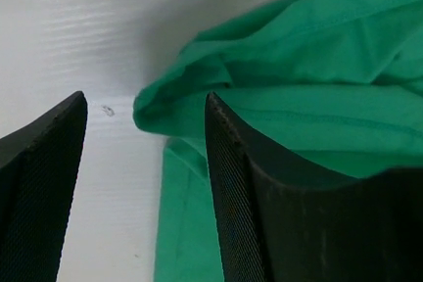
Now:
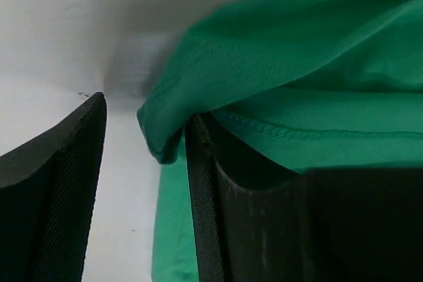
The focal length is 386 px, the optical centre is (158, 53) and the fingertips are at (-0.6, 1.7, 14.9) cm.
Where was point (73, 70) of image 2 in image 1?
[89, 82]
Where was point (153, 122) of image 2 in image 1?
[143, 118]
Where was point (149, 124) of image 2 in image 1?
[140, 121]
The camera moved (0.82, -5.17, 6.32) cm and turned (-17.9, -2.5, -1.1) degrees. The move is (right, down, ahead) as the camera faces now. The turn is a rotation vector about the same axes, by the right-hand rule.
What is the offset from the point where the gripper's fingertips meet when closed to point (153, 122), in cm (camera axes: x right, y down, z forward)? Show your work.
In image 1: (143, 118)
Lens distortion: small
With the camera's turn undone = (143, 118) rotated by (17.9, 2.5, 1.1) degrees = (160, -4)
Disparity in y = -4 − 122 = -126 px
Pixels from centre = -4 − 53 = -57 px
Depth = (focal length × move down − pixels from centre × move ahead) / disparity = (386 × (-5.17) − (-57) × 6.32) / (-126) = (-1995.62 − (-360.24)) / (-126) = -1635.38 / (-126) = 13.0 cm
Right of the camera = (x − centre x) × depth / focal length = (153 − 158) × 13.0 / 386 = -0.2 cm
Down from the camera = (y − centre y) × depth / focal length = (122 − 53) × 13.0 / 386 = 2.3 cm
From the fingertips = (right, down, depth) − fingertips = (-0.2, 2.3, 13.0) − (-0.6, 1.7, 14.9) = (0.4, 0.6, -1.9) cm
If I closed now, would that point be between the fingertips? maybe
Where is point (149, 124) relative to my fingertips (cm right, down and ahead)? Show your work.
In image 1: (140, 121)
Lens distortion: small
With the camera's turn undone = (140, 121) rotated by (17.9, 2.5, 1.1) degrees = (157, -1)
Disparity in y = -1 − 124 = -125 px
Pixels from centre = -1 − 53 = -54 px
Depth = (focal length × move down − pixels from centre × move ahead) / disparity = (386 × (-5.17) − (-54) × 6.32) / (-125) = (-1995.62 − (-341.28)) / (-125) = -1654.34 / (-125) = 13.2 cm
Right of the camera = (x − centre x) × depth / focal length = (149 − 158) × 13.2 / 386 = -0.3 cm
Down from the camera = (y − centre y) × depth / focal length = (124 − 53) × 13.2 / 386 = 2.4 cm
From the fingertips = (right, down, depth) − fingertips = (-0.3, 2.4, 13.2) − (-0.6, 1.7, 14.9) = (0.3, 0.7, -1.7) cm
If I closed now, would that point be between the fingertips? yes
